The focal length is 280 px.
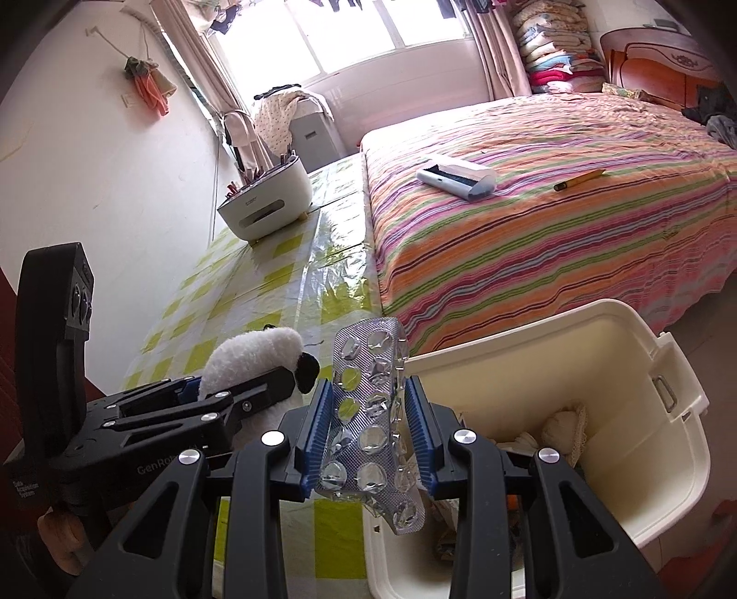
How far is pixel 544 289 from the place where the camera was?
0.325 metres

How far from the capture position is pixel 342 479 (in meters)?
0.093

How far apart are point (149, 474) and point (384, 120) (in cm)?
281.0

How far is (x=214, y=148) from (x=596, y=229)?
1.786 m

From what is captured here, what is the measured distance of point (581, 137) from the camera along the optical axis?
392 mm

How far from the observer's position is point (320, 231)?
0.471 meters

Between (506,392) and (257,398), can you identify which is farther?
(506,392)

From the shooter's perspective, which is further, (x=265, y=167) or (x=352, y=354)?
(x=265, y=167)

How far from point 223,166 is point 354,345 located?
1714 millimetres

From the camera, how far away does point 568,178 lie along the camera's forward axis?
0.955 ft

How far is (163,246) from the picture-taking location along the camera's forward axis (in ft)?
2.781

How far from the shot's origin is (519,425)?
0.230 m

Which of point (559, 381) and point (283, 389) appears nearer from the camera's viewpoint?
point (283, 389)

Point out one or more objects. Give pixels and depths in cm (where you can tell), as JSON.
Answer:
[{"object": "cream plastic bin", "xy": [644, 460]}, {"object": "empty silver blister pack", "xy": [370, 424], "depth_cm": 9.9}]

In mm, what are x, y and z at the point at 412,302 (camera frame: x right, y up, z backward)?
(50, 13, -320)

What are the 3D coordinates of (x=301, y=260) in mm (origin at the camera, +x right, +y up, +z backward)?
(-101, 80, -412)

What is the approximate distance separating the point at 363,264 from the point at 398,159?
45.5cm

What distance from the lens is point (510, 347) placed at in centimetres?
17.8
